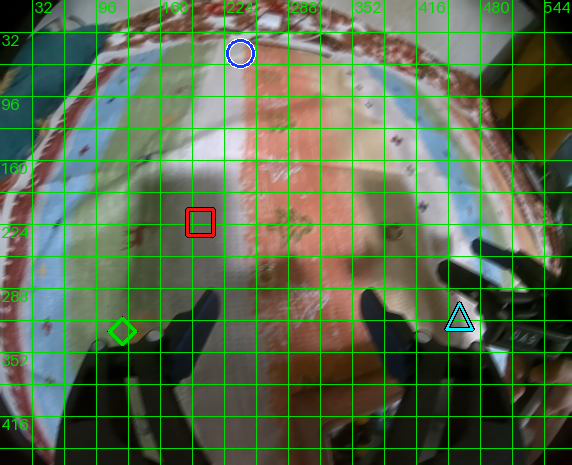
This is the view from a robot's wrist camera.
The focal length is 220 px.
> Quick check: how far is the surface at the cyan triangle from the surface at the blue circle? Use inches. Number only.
21.9
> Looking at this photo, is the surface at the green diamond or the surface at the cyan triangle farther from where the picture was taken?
surface at the cyan triangle
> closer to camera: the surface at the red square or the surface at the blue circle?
surface at the red square
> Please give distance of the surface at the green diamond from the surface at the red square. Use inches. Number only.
4.7
